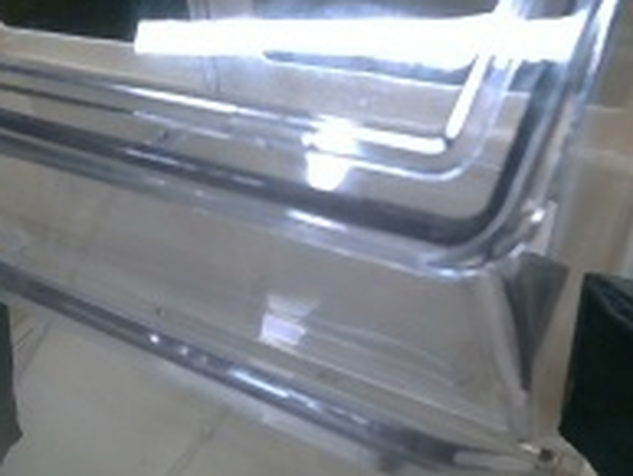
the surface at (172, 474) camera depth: 27.5cm
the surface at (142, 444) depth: 28.7cm
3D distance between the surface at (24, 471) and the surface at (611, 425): 25.6cm
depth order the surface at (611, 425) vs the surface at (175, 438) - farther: the surface at (175, 438)
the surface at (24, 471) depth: 28.1cm
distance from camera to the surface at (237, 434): 28.7cm
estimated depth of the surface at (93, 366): 32.2cm
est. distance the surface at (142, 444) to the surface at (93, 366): 5.4cm
